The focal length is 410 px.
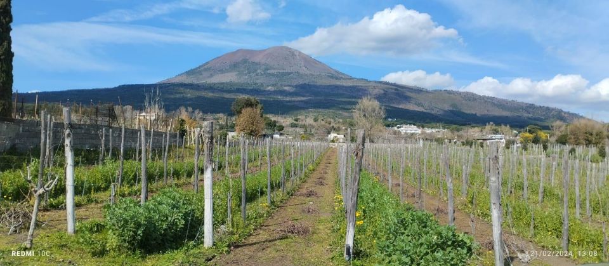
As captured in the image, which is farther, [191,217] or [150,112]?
[150,112]

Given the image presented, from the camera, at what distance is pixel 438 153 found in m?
31.3

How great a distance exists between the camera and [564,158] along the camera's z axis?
10.1m

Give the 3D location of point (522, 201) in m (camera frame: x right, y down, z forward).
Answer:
(7.42, 2.33, 14.08)

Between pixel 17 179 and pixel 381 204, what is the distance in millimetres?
10050

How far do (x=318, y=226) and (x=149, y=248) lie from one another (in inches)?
188

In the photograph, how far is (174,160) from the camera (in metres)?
23.6

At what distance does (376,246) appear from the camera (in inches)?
281

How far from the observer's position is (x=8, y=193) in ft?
36.0

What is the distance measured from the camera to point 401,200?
1328 cm

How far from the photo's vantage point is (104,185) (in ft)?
46.0

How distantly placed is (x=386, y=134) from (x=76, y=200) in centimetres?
4345

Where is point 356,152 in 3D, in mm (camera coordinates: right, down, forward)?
(972, 353, 7680)

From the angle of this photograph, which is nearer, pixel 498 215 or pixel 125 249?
pixel 498 215

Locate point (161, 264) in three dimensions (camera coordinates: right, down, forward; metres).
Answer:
(-2.33, 2.14, 6.74)

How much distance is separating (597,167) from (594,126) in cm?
3226

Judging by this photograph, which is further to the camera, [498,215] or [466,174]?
[466,174]

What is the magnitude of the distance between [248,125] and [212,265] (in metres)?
40.7

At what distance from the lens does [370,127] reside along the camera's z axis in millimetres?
51531

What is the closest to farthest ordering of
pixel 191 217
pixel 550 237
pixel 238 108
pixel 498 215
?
pixel 498 215
pixel 191 217
pixel 550 237
pixel 238 108

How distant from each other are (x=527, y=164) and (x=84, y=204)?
26221 mm

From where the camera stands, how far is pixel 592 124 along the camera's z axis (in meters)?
48.2

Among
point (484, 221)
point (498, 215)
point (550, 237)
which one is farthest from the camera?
point (484, 221)
